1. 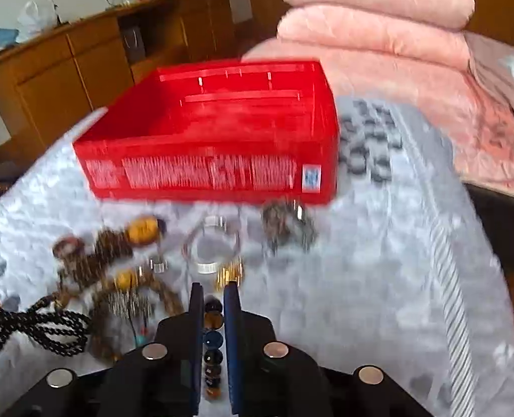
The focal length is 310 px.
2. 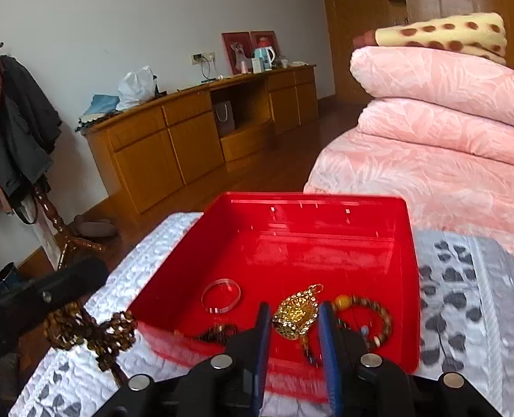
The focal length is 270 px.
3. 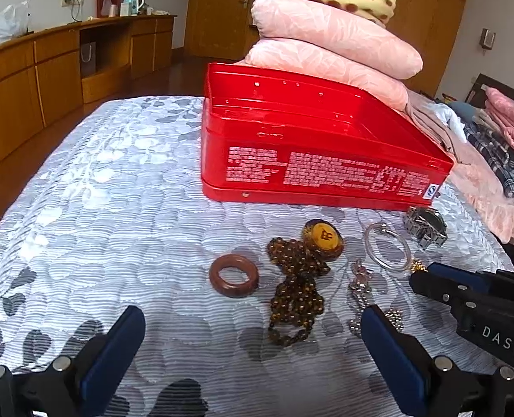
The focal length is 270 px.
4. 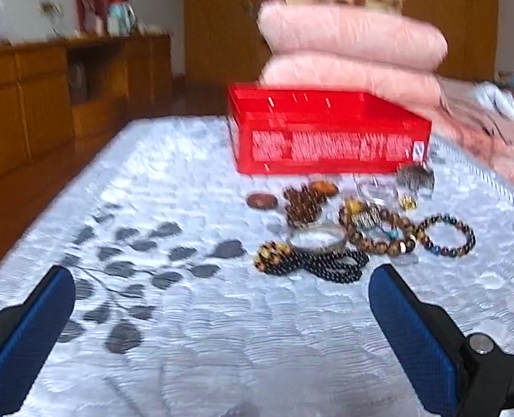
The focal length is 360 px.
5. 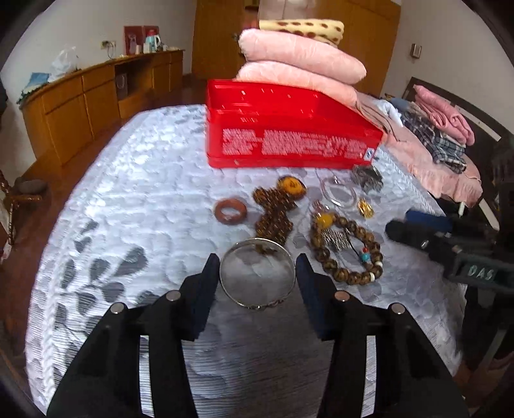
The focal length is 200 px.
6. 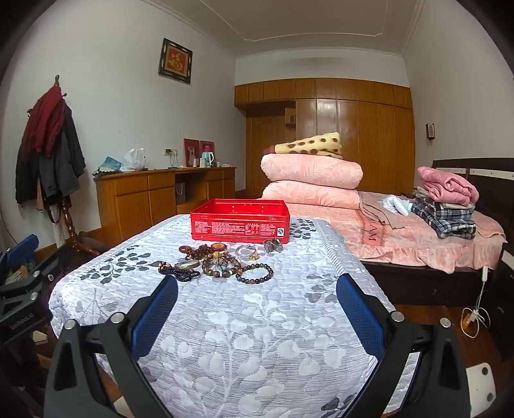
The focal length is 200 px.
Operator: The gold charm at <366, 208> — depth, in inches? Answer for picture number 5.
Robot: about 8.1 inches
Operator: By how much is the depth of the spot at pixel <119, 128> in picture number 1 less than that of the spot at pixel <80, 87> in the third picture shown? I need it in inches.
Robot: 39.9 inches
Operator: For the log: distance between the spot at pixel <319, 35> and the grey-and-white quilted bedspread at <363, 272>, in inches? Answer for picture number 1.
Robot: about 34.3 inches
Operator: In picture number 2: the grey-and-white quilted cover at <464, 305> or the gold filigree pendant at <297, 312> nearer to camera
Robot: the gold filigree pendant
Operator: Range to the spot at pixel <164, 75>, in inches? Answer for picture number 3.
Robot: about 89.9 inches
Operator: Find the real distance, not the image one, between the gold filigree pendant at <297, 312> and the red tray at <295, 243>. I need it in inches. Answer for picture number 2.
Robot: about 10.0 inches
